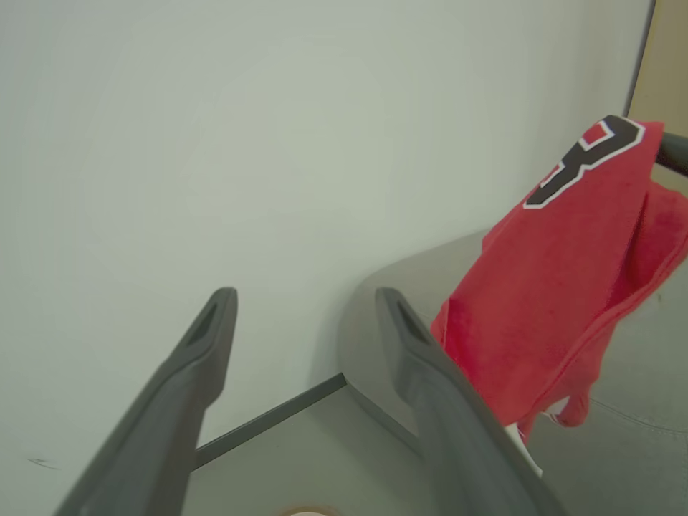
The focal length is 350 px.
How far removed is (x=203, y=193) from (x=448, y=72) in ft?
1.96

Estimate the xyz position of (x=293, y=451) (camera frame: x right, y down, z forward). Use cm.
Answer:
(-10.2, 39.2, 71.2)

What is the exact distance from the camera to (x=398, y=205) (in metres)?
0.81

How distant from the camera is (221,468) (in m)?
0.66

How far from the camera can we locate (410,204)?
83.8 cm

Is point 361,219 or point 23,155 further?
point 361,219

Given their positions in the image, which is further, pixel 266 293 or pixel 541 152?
pixel 541 152

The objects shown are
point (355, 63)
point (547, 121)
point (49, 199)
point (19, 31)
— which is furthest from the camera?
point (547, 121)

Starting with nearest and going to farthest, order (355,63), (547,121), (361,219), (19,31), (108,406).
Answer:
(19,31) < (108,406) < (355,63) < (361,219) < (547,121)

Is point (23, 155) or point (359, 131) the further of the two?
point (359, 131)

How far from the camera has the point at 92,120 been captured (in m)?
0.38

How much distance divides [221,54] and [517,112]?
0.88m

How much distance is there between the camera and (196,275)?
53.5cm

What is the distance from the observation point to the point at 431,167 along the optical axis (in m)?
0.84

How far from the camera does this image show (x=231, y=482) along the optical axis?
0.64 metres

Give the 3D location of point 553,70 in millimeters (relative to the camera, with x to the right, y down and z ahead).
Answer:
(636, -570, 1086)

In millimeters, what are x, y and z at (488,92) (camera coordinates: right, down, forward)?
(361, -414, 894)

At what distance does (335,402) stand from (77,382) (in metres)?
0.55

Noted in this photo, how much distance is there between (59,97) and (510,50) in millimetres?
981

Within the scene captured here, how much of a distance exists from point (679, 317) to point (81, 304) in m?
0.86

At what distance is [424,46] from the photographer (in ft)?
2.29

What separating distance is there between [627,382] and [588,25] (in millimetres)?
1185

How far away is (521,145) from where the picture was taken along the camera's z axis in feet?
3.62
